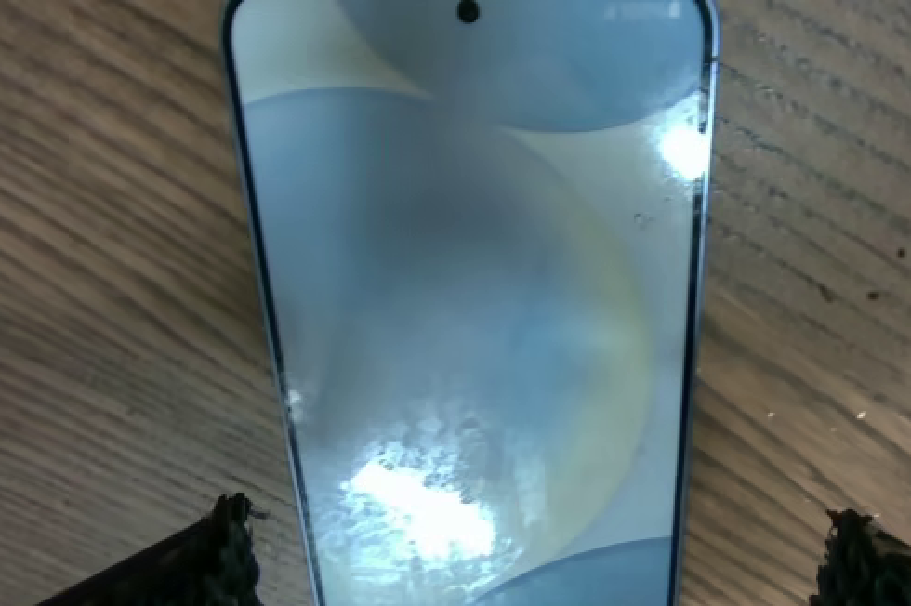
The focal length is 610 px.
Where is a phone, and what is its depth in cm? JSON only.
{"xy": [473, 132], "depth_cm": 9.6}
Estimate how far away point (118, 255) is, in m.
0.108
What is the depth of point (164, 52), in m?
0.098
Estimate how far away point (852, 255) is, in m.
0.114
